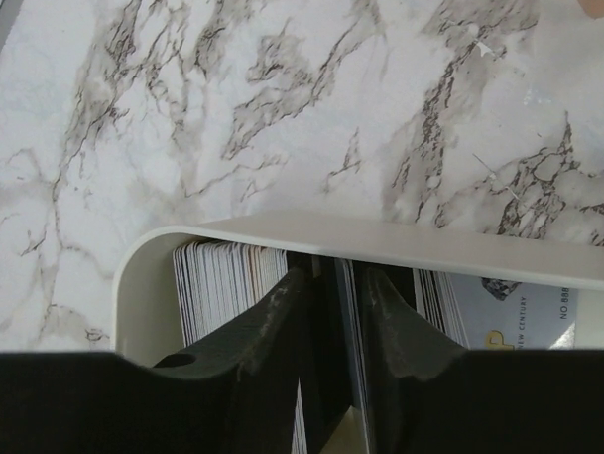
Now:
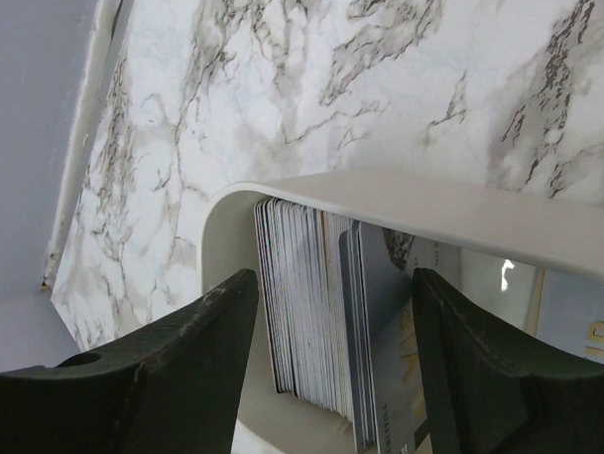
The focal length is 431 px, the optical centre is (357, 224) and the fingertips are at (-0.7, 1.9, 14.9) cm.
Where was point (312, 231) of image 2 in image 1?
[239, 269]
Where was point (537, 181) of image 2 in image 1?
[424, 219]
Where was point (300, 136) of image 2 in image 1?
[201, 189]
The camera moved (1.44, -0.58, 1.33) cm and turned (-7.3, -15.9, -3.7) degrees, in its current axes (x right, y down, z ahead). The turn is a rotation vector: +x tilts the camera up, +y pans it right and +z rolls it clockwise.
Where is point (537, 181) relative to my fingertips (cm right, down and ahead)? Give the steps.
Same point in image 1: (424, 219)
Lens distortion: small
Corrected for the turn = (424, 219) rotated by (7.3, 15.9, 3.7) degrees = (559, 169)
Parallax in x = 559 - 537 = 22 px
Pixels from centre = 559 - 357 = 202 px
Depth = (focal length · move right - pixels from centre · move ahead) / parallax = (431 · 1.44 - 202 · 1.33) / 22 = (620.64 - 268.66) / 22 = 351.98 / 22 = 16.0 cm
Right of the camera = (x - centre x) · depth / focal length = (537 - 357) · 16.0 / 431 = 6.7 cm
Down from the camera = (y - centre y) · depth / focal length = (181 - 224) · 16.0 / 431 = -1.6 cm
From the fingertips = (right, down, depth) - fingertips = (6.7, -1.6, 16.0) - (-0.7, 1.9, 14.9) = (7.4, -3.5, 1.1) cm
Is that point where the fingertips would close? no
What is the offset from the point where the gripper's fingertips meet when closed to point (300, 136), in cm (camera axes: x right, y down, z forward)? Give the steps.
Same point in image 1: (201, 189)
Lens distortion: small
Corrected for the turn = (201, 189) rotated by (7.3, 15.9, 3.7) degrees = (329, 130)
Parallax in x = 329 - 300 = 29 px
Pixels from centre = 329 - 357 = -28 px
Depth = (focal length · move right - pixels from centre · move ahead) / parallax = (431 · 1.44 - (-28) · 1.33) / 29 = (620.64 - (-37.24)) / 29 = 657.88 / 29 = 22.7 cm
Right of the camera = (x - centre x) · depth / focal length = (300 - 357) · 22.7 / 431 = -3.0 cm
Down from the camera = (y - centre y) · depth / focal length = (136 - 224) · 22.7 / 431 = -4.6 cm
From the fingertips = (right, down, depth) - fingertips = (-3.0, -4.6, 22.7) - (-0.7, 1.9, 14.9) = (-2.3, -6.5, 7.8) cm
Is that point where the fingertips would close? no
